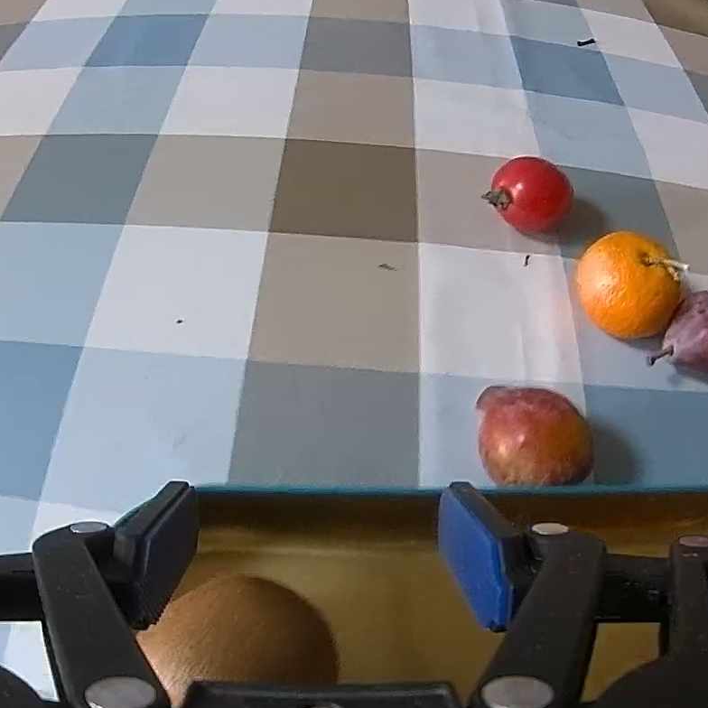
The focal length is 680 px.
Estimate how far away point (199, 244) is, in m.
0.275
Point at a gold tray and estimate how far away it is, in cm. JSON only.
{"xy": [372, 546], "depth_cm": 20.1}
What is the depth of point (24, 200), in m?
0.290
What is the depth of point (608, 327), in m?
0.245
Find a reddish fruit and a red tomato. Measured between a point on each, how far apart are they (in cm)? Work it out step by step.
Reddish fruit: pixel (535, 435), depth ≈ 19.8 cm
Red tomato: pixel (532, 194), depth ≈ 26.6 cm
Offset across the image ≈ 9.2 cm
Depth offset = 26.6 − 19.8 = 6.8 cm
Total distance = √(offset across the image² + depth offset²) = √(9.2² + 6.8²) = 11.4 cm
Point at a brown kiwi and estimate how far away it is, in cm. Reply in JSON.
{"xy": [241, 632], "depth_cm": 15.4}
